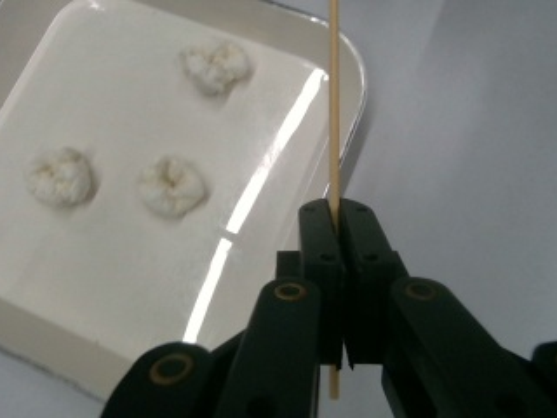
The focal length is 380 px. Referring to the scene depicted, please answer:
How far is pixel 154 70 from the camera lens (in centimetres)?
16.0

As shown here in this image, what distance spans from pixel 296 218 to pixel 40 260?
101mm

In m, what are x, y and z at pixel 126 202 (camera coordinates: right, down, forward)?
(-0.060, -0.002, 0.150)

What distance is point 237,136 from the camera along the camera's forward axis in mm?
151

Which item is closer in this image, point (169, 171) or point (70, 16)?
point (169, 171)

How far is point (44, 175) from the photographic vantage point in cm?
14.4

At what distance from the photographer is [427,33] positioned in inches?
6.10

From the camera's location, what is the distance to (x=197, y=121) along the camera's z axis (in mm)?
154

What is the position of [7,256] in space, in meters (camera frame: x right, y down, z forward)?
(-0.106, 0.019, 0.151)

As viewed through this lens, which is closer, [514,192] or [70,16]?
[514,192]

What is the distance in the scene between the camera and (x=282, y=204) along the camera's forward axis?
0.14 metres

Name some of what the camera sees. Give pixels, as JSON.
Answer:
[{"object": "thin wooden skewer", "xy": [333, 105]}]

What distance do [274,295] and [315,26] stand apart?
111mm

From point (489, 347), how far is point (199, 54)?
5.43 inches

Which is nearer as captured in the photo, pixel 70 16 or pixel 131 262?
pixel 131 262

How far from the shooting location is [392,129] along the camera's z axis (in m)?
0.15

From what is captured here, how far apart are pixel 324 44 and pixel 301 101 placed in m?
0.02

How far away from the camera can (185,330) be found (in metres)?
0.14
